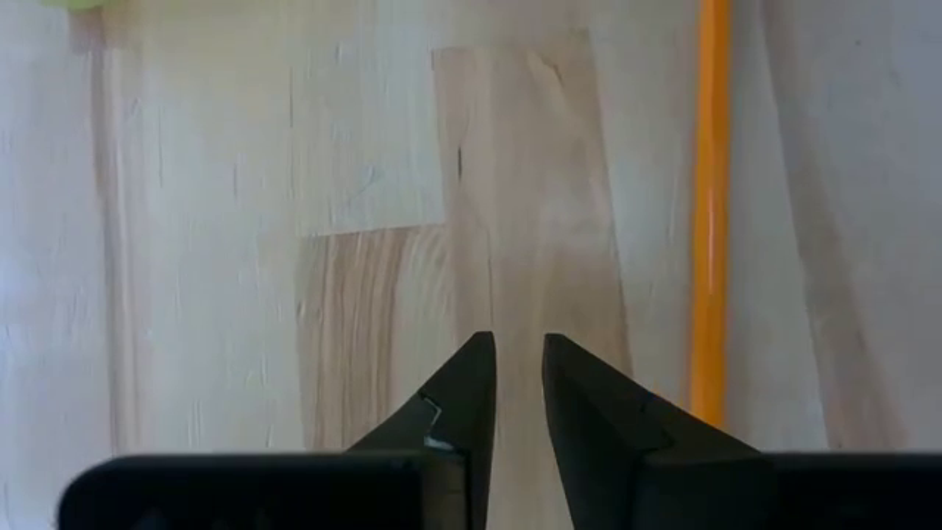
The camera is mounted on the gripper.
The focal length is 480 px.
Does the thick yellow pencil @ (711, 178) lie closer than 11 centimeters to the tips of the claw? yes
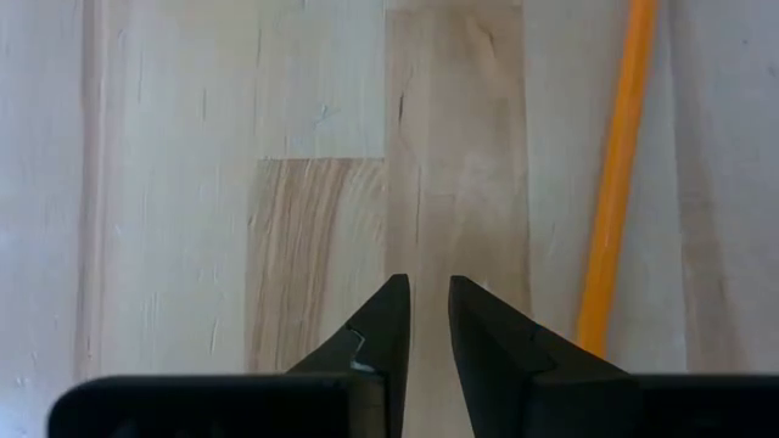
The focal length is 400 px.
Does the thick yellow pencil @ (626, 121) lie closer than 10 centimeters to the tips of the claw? yes
